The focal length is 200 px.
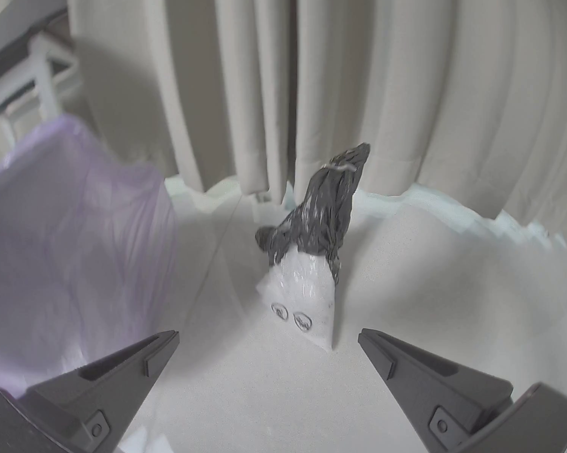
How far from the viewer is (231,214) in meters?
0.373

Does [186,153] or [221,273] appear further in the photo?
[186,153]

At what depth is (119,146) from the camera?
337 mm

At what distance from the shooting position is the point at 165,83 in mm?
248

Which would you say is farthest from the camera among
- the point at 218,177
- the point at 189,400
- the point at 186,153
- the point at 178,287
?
the point at 218,177

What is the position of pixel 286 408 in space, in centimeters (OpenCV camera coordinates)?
(0.7, 17.9, 14.8)

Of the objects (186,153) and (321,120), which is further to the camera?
(186,153)

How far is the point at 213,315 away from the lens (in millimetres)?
230

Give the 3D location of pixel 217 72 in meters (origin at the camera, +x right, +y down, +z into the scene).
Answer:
(-0.112, -0.280, 0.289)

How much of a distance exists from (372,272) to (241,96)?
0.319 meters

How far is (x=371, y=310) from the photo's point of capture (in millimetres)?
228

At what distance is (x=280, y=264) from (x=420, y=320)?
19.7 centimetres

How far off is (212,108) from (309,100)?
7.48 inches

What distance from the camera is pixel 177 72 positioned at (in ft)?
0.776

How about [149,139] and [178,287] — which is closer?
[178,287]

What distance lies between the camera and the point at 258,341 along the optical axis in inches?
8.07

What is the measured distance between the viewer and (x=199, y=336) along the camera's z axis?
209mm

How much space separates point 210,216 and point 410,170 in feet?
1.313

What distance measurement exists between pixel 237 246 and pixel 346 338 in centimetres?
21.3

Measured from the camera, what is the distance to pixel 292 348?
0.198 metres

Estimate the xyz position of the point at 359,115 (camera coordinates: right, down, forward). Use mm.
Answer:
(145, -209, 334)

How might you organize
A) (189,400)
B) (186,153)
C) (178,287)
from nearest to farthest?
(189,400) → (178,287) → (186,153)

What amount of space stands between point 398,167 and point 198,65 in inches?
15.50
